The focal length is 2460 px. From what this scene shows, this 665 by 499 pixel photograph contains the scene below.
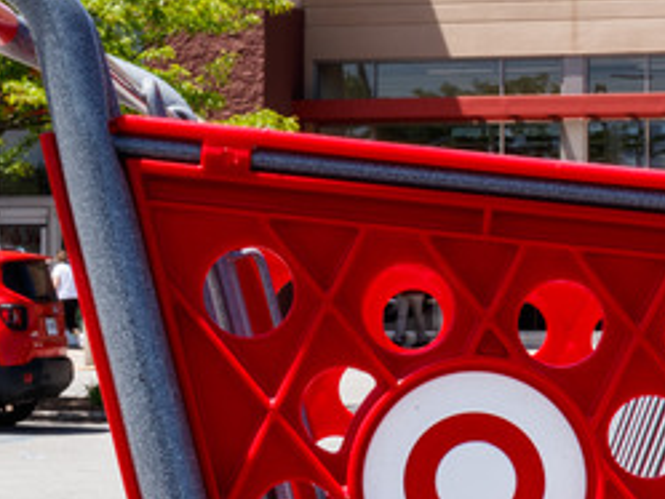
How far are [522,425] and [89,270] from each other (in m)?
0.53

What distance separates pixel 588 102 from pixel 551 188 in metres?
36.3

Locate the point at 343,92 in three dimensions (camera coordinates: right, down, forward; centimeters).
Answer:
(17, -256, 4007)

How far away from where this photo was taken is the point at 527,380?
2826 mm

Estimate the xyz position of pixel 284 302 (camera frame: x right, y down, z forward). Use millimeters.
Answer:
(-66, 74, 3404)

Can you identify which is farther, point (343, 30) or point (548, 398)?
point (343, 30)

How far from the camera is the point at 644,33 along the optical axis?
39081 mm

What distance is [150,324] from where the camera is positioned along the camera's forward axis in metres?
2.72

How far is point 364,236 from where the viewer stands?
9.16 ft

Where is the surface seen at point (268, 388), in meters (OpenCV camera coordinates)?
(-0.07, 0.16, 2.80)

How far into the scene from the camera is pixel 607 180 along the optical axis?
9.11ft

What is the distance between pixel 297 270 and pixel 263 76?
34.7 m

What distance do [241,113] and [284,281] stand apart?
3243 centimetres

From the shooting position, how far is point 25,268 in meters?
21.4

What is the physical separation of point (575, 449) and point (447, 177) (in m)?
0.35

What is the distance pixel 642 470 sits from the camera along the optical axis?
3.65 meters

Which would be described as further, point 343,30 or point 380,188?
point 343,30

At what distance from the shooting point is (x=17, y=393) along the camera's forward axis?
21032 mm

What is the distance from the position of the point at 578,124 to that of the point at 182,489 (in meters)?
36.7

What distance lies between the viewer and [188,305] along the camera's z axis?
276 cm
